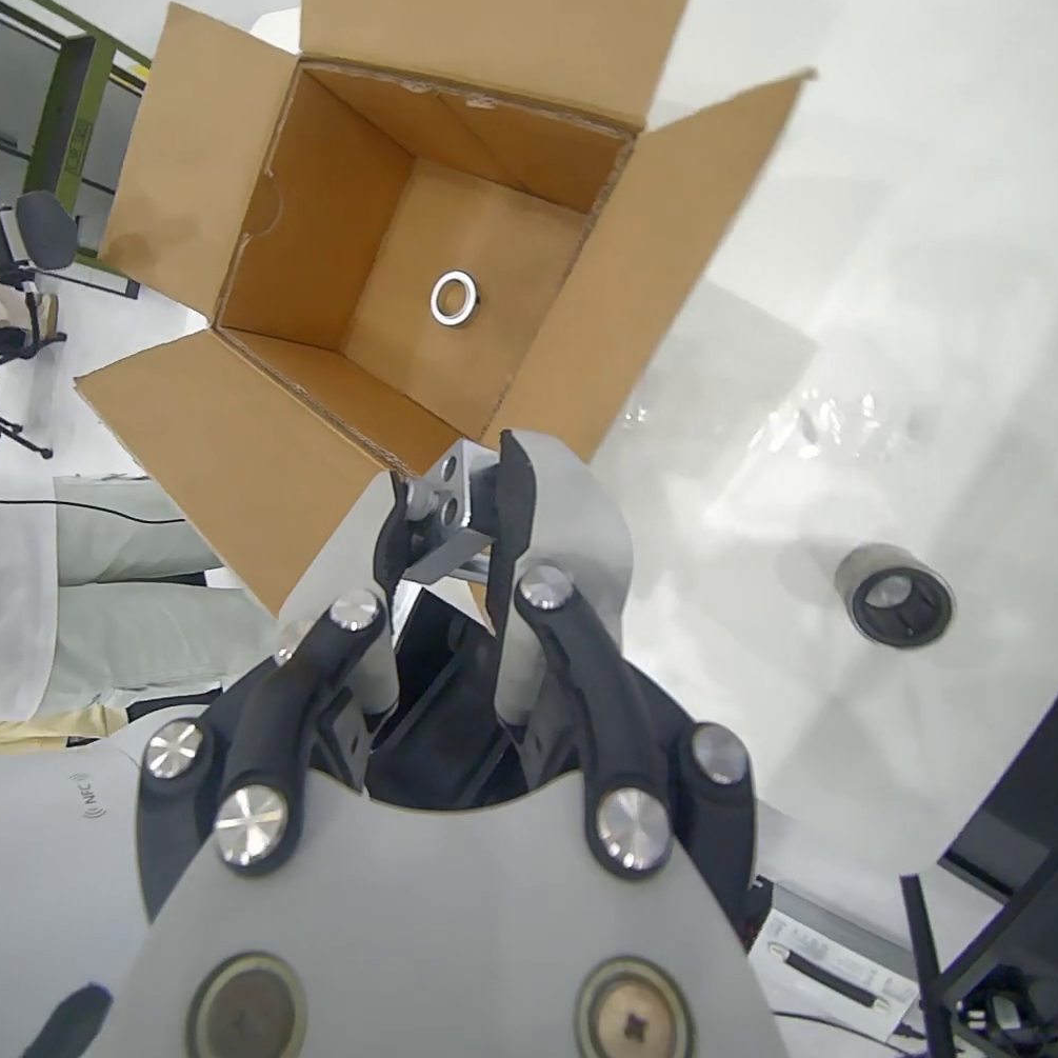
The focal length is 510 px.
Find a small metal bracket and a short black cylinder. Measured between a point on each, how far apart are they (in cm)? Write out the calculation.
Small metal bracket: pixel (450, 477), depth ~ 12.3 cm
Short black cylinder: pixel (896, 604), depth ~ 28.0 cm
Difference in the image plane ~ 27.4 cm
Depth difference = 28.0 - 12.3 = 15.7 cm
Total distance = sqrt(difference in the image plane**2 + depth difference**2) = sqrt(27.4**2 + 15.7**2) = 31.6 cm
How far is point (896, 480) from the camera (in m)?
0.317
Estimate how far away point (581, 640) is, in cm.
7.4
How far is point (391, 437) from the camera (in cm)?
39.7
